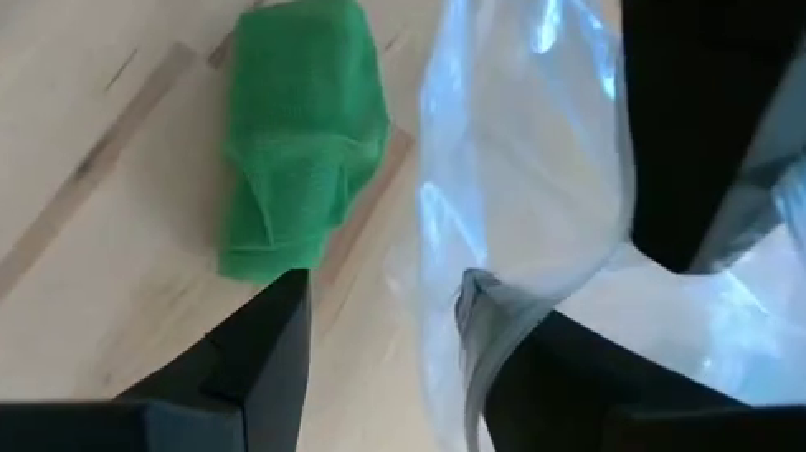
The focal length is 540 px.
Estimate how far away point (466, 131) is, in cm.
27.4
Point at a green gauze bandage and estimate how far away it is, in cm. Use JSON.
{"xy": [308, 109], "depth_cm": 20.3}
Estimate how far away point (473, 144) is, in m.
0.276
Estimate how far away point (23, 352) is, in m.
0.193
